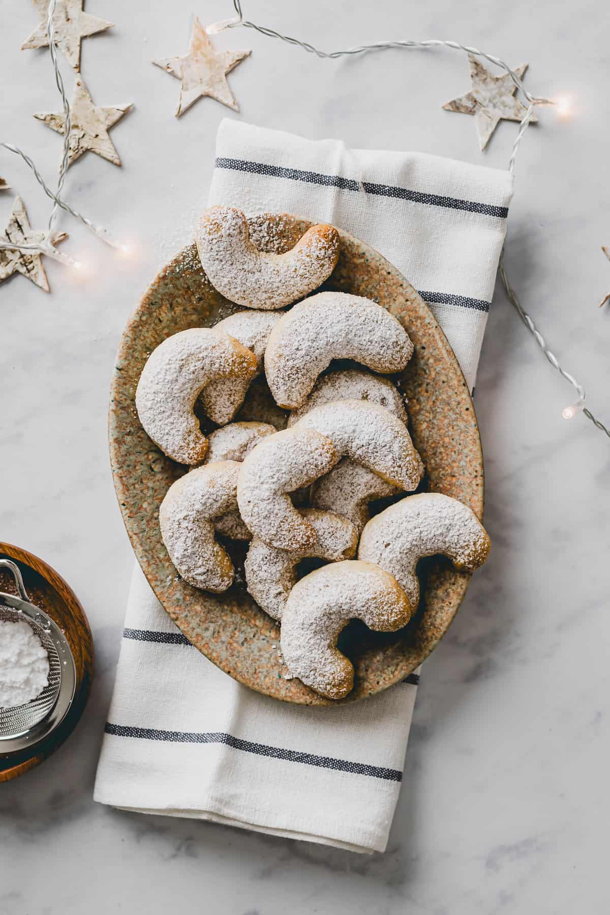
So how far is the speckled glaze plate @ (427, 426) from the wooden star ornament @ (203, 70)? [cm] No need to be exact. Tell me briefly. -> Looks like 21 cm.
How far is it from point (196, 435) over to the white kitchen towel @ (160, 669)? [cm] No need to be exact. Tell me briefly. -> approx 12 cm
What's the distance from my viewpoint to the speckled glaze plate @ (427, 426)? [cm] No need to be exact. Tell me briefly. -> 48 cm or so.
